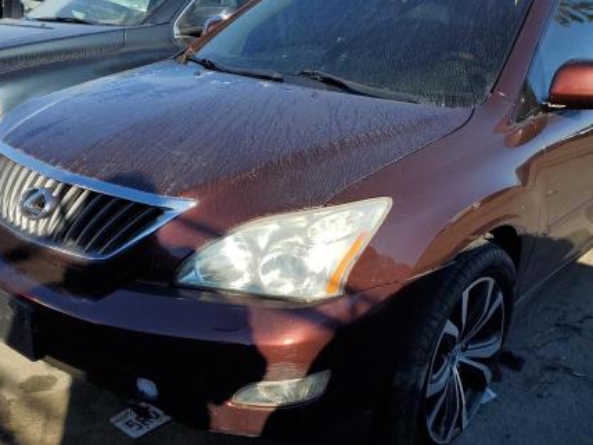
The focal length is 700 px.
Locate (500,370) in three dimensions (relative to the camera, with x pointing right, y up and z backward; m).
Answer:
(0.89, -0.65, -3.03)

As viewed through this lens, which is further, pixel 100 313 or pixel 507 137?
pixel 507 137

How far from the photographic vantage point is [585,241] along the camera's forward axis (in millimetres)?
3378

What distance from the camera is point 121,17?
5019 millimetres

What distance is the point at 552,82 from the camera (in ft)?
8.62

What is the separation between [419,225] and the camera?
2057mm

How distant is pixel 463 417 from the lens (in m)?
2.55

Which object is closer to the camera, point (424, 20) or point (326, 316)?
point (326, 316)

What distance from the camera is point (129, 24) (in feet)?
16.0

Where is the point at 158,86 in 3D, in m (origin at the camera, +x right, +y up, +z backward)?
(-0.55, 0.54, -2.85)

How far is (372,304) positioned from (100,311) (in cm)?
75

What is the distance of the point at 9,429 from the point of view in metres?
2.56

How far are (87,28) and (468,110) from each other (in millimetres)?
3143

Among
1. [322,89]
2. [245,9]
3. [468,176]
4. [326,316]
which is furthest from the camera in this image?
[245,9]

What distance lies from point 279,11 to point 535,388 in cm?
208

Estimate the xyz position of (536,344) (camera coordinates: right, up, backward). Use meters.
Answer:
(1.14, -0.58, -3.26)

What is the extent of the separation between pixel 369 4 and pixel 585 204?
1324 millimetres

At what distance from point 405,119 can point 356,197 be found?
530 mm

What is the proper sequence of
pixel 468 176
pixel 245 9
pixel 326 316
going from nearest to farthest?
pixel 326 316, pixel 468 176, pixel 245 9

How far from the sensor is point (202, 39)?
138 inches

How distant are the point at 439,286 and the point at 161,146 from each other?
0.98 metres

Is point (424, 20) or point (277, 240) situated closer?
point (277, 240)

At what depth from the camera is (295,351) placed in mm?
1849
